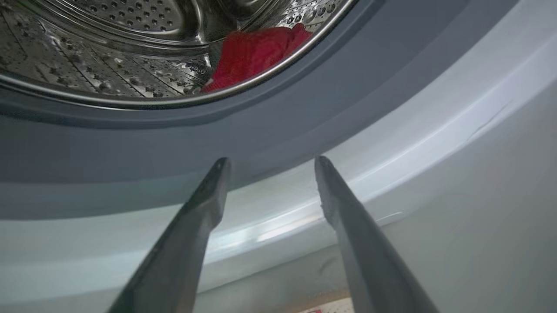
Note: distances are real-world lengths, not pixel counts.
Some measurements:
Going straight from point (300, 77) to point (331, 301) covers 0.256 metres.
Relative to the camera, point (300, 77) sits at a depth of 0.182 metres.
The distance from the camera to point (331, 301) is 0.251 metres.
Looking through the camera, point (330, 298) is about 0.251 metres away.
